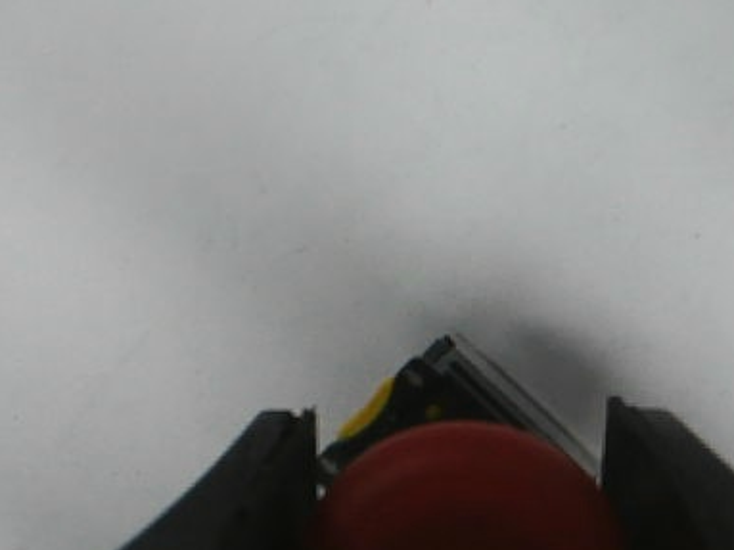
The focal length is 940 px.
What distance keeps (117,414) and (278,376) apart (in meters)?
0.033

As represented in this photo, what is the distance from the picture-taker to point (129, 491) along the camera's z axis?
19.4 cm

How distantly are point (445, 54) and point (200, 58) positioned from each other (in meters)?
0.048

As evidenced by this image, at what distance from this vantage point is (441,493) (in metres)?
0.107

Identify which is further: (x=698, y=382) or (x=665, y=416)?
(x=698, y=382)

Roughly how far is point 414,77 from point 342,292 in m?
0.045

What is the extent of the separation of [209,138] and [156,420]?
0.057 metres

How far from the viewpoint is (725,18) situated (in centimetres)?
17.8

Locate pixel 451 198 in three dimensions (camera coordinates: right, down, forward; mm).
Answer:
(17, -15, 185)

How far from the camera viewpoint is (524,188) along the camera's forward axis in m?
0.183

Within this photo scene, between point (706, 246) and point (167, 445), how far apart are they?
114mm

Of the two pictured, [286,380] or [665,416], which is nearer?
[665,416]

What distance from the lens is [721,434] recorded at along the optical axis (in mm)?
182

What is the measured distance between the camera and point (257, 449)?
0.370 feet

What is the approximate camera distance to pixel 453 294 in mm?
186

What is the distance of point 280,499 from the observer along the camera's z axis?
4.22 inches

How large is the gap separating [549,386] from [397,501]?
0.278 feet

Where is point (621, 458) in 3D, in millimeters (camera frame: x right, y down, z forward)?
(33, 24, 119)

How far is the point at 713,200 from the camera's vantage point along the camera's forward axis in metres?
0.180

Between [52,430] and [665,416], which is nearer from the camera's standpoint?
[665,416]

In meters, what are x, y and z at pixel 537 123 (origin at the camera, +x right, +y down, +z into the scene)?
(0.034, -0.030, 0.182)
